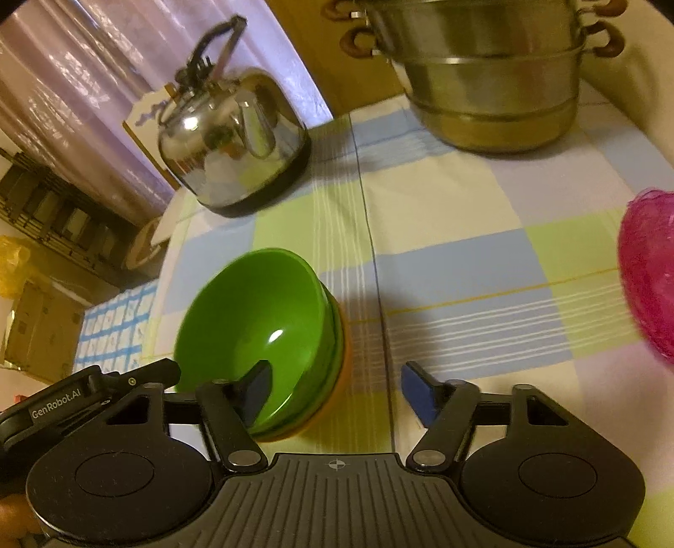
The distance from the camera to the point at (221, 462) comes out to 56 mm.
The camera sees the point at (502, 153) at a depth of 344 mm.
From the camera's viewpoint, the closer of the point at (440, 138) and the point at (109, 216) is the point at (440, 138).
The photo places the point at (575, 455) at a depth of 48 mm.
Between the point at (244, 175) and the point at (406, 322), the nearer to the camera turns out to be the point at (406, 322).
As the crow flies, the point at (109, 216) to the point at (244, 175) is 2051 mm.
